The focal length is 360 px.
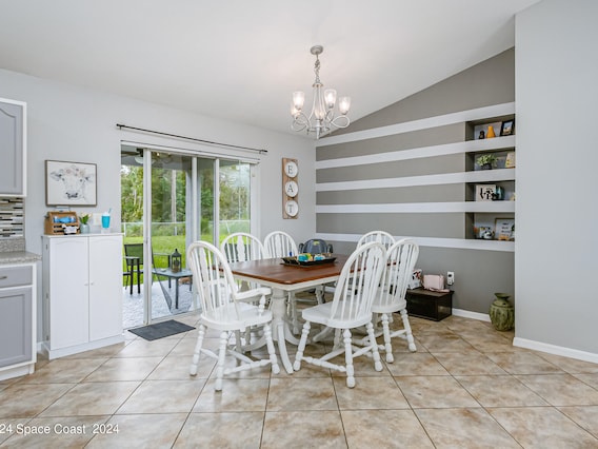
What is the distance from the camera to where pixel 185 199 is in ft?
14.2

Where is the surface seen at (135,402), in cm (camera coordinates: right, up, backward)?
(-105, -114, -232)

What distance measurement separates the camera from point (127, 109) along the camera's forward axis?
375 cm

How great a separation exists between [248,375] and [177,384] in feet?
1.64

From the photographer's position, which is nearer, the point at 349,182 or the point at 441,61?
the point at 441,61

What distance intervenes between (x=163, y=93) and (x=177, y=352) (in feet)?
8.46

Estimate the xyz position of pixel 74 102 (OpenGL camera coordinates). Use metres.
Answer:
(-2.10, 1.14, -3.42)

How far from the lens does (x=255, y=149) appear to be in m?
4.94

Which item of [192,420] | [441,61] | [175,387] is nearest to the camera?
[192,420]

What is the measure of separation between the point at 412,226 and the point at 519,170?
161 cm

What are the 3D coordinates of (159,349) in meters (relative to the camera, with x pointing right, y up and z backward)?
(-1.25, -1.12, -3.25)

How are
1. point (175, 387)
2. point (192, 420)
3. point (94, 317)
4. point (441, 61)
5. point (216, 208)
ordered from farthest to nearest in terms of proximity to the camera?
1. point (216, 208)
2. point (441, 61)
3. point (94, 317)
4. point (175, 387)
5. point (192, 420)

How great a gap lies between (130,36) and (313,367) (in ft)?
9.85

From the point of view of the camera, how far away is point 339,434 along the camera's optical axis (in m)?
1.92

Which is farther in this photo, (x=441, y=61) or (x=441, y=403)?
(x=441, y=61)

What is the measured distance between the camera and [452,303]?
4271 millimetres

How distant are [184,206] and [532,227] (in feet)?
12.1

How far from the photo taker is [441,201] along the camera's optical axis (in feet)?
14.2

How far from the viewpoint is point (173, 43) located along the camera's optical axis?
3.05 m

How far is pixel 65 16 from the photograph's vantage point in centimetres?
260

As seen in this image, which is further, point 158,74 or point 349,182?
point 349,182

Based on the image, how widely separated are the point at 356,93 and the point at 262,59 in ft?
4.67

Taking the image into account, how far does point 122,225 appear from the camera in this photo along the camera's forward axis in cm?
383
